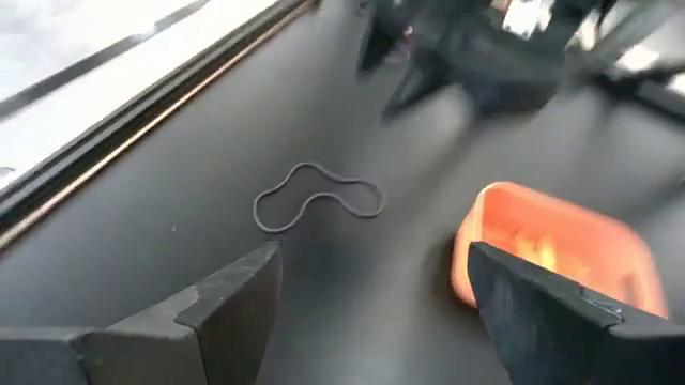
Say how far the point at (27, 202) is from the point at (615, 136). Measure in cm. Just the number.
67.3
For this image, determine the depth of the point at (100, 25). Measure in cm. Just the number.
161.4
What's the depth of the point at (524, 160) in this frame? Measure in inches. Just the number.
16.4
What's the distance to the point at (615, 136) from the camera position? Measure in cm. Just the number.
48.5
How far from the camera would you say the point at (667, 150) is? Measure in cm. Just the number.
49.2
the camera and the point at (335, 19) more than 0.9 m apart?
No
